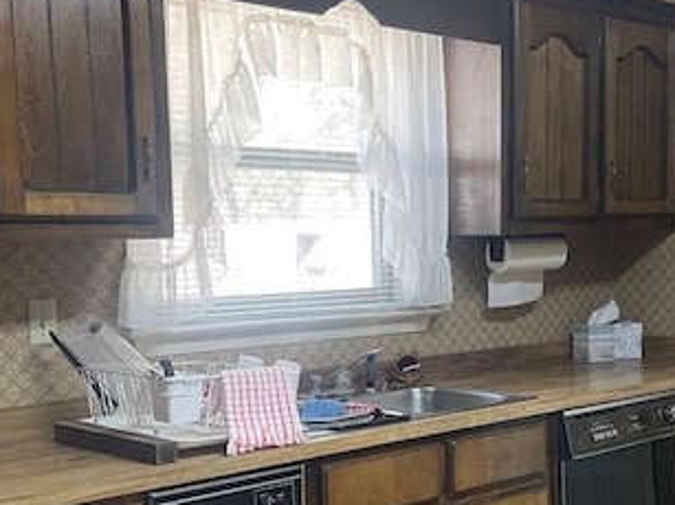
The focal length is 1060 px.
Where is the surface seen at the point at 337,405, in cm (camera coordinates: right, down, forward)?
(0, 42, 290)

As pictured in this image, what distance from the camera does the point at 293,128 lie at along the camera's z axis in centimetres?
317

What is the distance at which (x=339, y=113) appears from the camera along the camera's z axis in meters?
3.26

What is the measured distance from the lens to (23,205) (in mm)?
2363

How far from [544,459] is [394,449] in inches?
23.2

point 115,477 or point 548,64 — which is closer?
point 115,477

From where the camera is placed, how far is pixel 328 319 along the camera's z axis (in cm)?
325

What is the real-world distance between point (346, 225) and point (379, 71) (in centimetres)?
48

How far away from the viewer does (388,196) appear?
3.31 metres

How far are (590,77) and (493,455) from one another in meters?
1.42

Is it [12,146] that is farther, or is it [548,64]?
[548,64]

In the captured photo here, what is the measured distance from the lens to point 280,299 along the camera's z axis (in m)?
3.19

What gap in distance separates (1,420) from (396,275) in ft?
4.26

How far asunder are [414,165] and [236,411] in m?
1.26

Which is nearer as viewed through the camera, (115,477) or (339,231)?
(115,477)

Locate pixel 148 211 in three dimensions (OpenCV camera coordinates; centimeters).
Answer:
(-44, -9, 255)

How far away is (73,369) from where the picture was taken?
2764 millimetres

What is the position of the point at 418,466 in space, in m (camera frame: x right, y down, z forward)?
(0.21, 0.54, 2.66)

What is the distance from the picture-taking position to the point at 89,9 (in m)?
2.46

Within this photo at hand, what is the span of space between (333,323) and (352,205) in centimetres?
38

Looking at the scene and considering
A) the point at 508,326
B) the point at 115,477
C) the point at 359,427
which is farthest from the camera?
the point at 508,326

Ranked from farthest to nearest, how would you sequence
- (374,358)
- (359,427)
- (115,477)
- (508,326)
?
1. (508,326)
2. (374,358)
3. (359,427)
4. (115,477)

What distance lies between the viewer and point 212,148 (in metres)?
2.92
